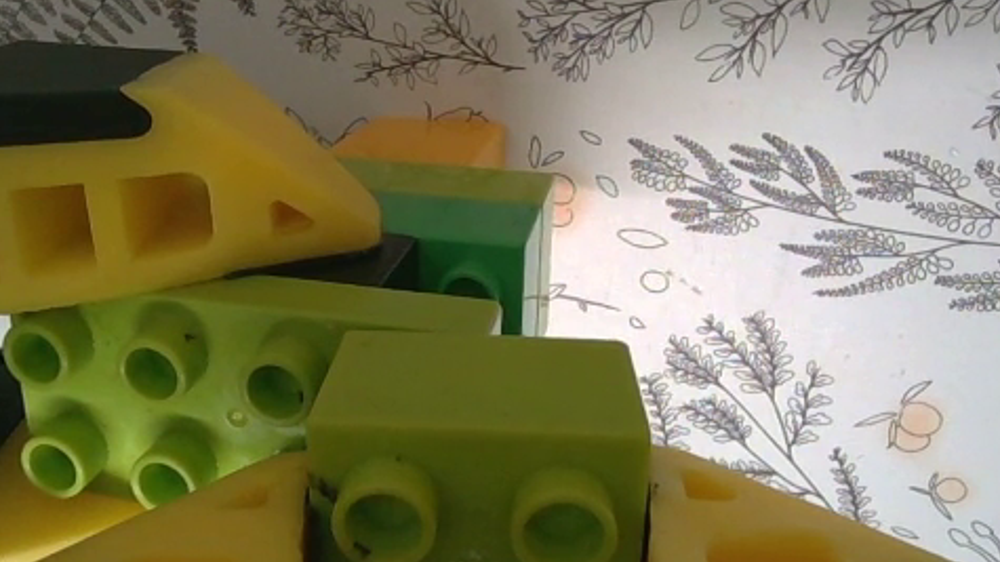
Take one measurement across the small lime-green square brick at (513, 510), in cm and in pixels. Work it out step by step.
Real size: about 3.1 cm
Opposite edges: (312, 510), (645, 510)
Size in the image = 645 - 312 = 333 px
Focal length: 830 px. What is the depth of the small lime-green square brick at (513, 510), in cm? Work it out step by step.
Distance = focal length * real size / size in the image = 830 * 3.1 / 333 = 7.7 cm
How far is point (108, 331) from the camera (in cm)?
10.2
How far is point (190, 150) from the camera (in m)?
0.10
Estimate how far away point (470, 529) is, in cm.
7.6
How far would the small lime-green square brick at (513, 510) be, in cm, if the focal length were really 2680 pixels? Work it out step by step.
Distance = focal length * real size / size in the image = 2680 * 3.1 / 333 = 24.9 cm
